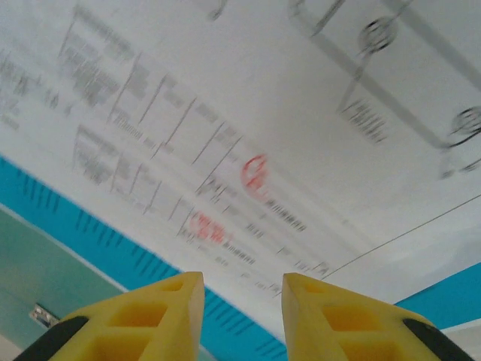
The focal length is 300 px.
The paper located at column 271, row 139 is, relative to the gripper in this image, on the right.
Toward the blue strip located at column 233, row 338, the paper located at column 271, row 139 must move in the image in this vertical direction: down.
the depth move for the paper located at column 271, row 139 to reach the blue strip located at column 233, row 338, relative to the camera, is farther
